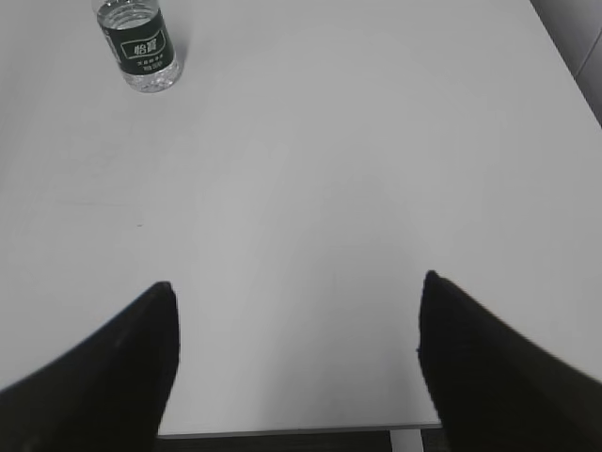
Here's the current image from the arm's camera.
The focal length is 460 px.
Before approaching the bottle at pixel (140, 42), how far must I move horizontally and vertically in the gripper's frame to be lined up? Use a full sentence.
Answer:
The gripper should go 14.5 centimetres to the left and 3.3 centimetres up.
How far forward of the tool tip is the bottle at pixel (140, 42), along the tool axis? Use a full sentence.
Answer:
The gripper's remaining advance to be level with the bottle at pixel (140, 42) is 38.0 centimetres.
